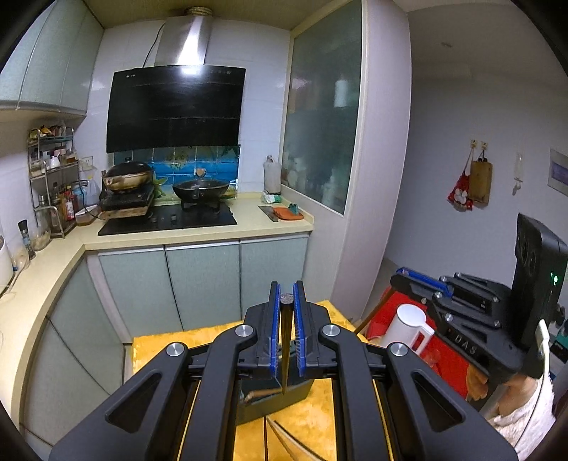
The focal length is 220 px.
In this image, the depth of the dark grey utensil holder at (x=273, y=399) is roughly 32.1 centimeters.
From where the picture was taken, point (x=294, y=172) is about 134.7 centimeters away.
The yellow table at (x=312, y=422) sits 34.4 centimeters from the camera.
